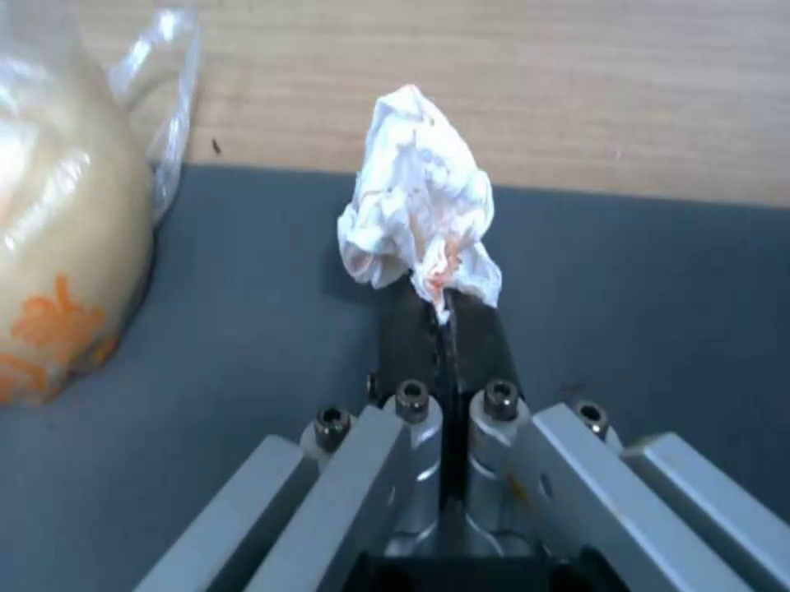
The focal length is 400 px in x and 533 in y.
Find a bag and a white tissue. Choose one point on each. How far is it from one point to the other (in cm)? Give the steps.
Bag: at (83, 200), depth ≈ 10.5 cm
White tissue: at (418, 215), depth ≈ 11.7 cm
Offset across the image ≈ 8.8 cm
Depth offset = 11.7 − 10.5 = 1.2 cm
Total distance = √(offset across the image² + depth offset²) = √(8.8² + 1.2²) = 8.9 cm
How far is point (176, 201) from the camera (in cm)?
14.6
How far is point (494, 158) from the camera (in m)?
0.165
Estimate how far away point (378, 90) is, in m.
0.184
